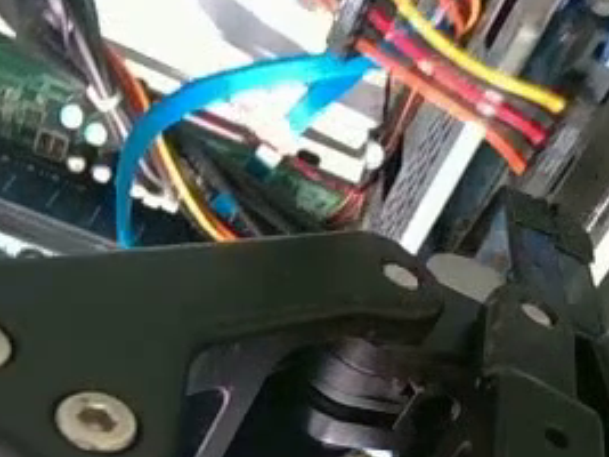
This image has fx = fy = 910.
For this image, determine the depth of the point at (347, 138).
35.2 centimeters
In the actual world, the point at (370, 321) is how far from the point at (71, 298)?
3.4 centimeters
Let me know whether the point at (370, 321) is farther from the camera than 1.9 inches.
yes
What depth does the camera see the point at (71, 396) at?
7.5 centimeters
